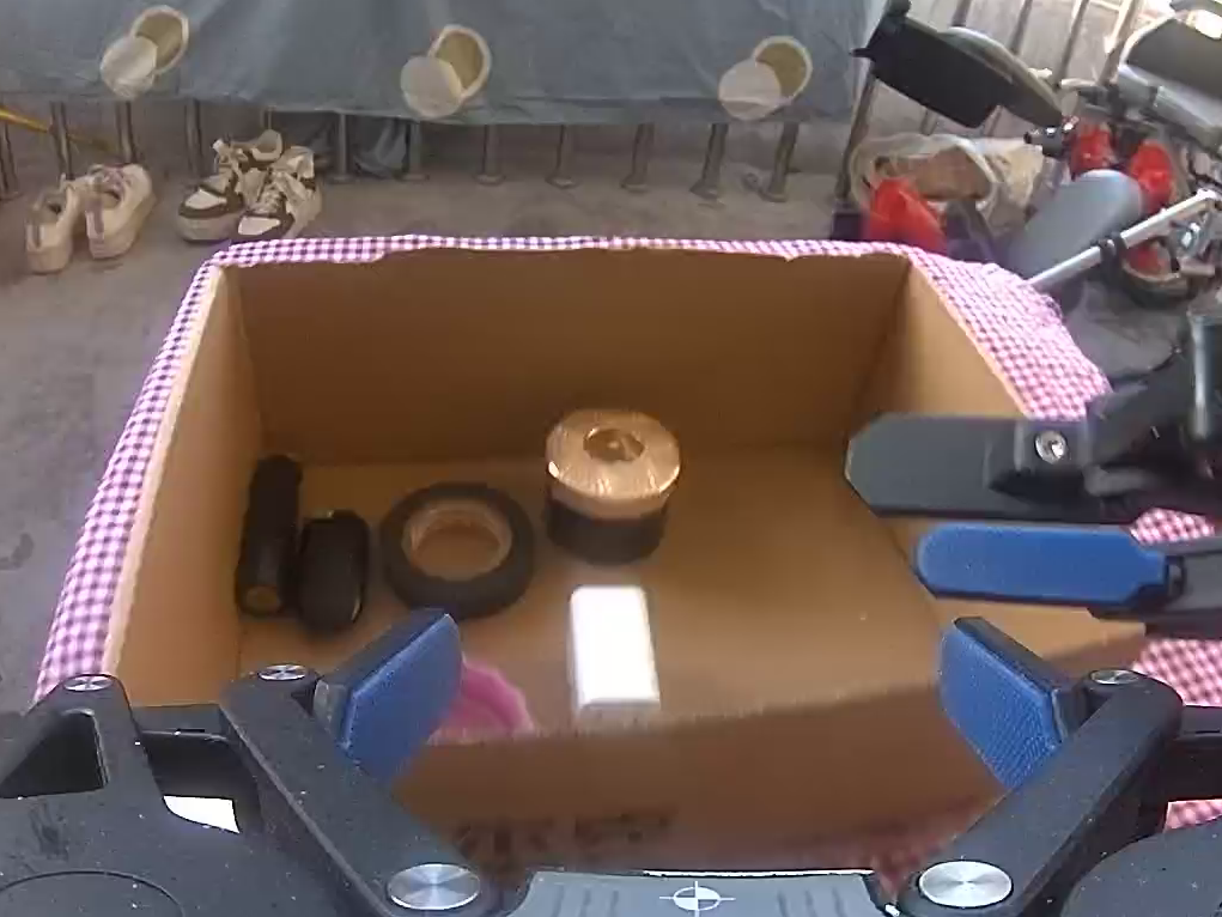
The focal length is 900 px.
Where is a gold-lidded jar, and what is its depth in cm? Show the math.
Pixel: (612, 483)
Edge pixels: (613, 410), (613, 563)
Size in pixels = 563 - 410 = 153 px
Real size ≈ 6.2 cm
Distance = focal length × real size / size in pixels = 900 × 6.2 / 153 = 36.5 cm
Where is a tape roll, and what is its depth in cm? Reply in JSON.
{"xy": [460, 548], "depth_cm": 34.9}
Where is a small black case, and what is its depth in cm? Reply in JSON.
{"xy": [334, 572], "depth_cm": 32.2}
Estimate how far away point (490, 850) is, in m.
0.23
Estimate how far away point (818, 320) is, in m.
0.40
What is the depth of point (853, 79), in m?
1.57
